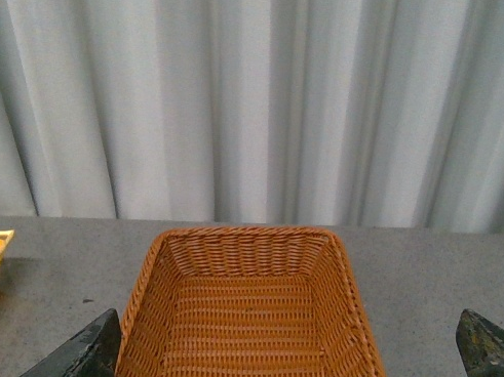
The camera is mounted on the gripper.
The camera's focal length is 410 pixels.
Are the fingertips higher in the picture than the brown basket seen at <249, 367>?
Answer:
yes
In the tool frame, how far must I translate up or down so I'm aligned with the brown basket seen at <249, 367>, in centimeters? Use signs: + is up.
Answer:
-26.9
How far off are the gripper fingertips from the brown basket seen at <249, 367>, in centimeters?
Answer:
34.7
